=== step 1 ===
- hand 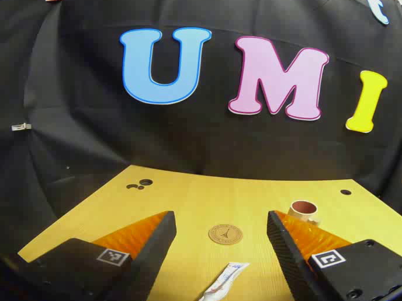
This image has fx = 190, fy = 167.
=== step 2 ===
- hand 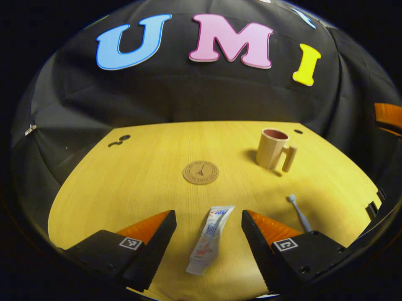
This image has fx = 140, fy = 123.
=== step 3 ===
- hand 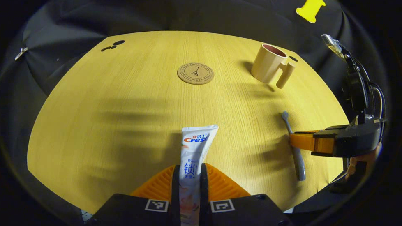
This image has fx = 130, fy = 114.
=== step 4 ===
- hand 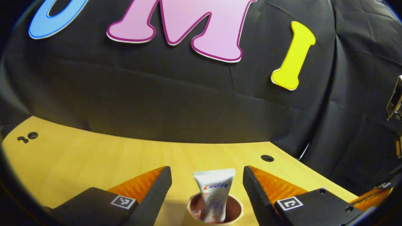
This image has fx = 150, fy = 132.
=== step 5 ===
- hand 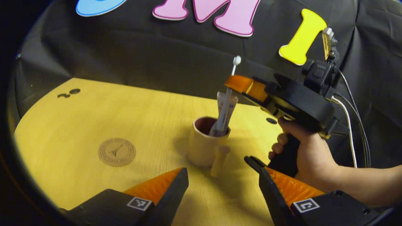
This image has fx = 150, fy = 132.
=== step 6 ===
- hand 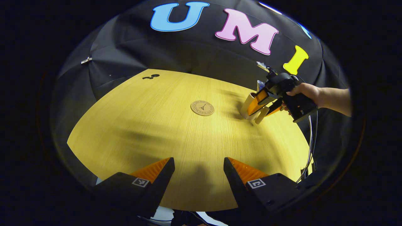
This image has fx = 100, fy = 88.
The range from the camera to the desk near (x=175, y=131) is 276 millimeters.
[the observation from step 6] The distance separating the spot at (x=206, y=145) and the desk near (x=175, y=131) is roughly 96 millimeters.
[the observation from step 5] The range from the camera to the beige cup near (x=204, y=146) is 262 millimeters.
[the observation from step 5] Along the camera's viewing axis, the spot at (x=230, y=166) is 319 millimeters out.
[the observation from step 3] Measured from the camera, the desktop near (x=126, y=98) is 246 millimeters away.
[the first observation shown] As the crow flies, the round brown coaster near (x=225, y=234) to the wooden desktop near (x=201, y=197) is 205 millimeters.
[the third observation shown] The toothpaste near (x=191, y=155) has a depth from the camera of 127 millimeters.
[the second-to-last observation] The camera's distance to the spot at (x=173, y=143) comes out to 353 millimeters.
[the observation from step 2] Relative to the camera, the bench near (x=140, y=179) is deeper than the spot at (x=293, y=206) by 91 millimeters.
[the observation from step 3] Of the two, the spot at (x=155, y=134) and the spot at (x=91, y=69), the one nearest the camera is the spot at (x=155, y=134).
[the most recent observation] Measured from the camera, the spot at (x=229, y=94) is 526 millimeters away.
